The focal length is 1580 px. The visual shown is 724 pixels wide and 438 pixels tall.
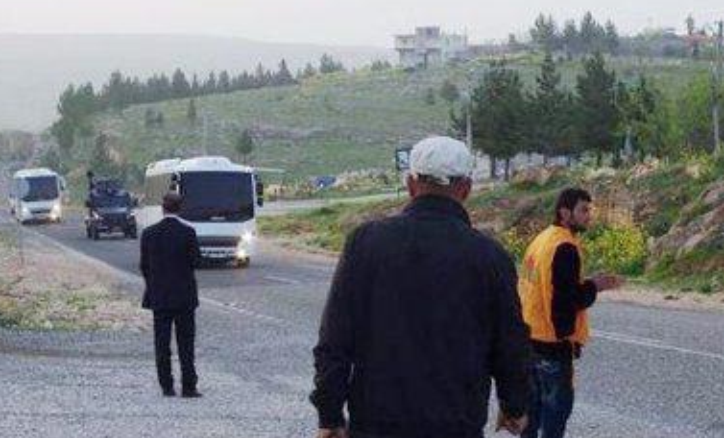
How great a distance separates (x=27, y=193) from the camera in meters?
75.4

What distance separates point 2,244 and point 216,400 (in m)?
39.6

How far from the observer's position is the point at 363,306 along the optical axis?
5112 millimetres

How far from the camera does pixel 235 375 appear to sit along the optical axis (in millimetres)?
16375

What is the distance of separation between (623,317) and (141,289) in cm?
1161

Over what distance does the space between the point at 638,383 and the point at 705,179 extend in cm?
2259

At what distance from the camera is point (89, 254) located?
4712 centimetres

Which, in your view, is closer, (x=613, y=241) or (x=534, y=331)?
(x=534, y=331)

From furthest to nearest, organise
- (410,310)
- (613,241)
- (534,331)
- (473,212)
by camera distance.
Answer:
(473,212)
(613,241)
(534,331)
(410,310)

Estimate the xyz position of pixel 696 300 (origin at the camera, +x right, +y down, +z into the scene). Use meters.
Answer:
(5.65, 1.38, 26.84)

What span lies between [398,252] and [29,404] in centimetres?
924

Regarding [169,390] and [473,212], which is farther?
[473,212]

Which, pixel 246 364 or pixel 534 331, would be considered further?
pixel 246 364

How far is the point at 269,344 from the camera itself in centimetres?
1971

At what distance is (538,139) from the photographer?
77.4 metres

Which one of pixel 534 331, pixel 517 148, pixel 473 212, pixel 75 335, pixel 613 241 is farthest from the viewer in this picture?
pixel 517 148

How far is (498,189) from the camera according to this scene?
48.0 m

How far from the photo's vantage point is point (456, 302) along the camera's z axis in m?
5.06

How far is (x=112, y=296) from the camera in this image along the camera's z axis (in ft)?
94.6

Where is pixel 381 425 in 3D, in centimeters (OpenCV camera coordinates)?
(6, 66, 502)

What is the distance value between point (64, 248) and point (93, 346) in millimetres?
31797

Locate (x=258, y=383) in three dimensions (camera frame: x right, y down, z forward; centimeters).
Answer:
(-103, 164, 1572)

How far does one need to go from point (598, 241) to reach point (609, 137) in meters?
39.7
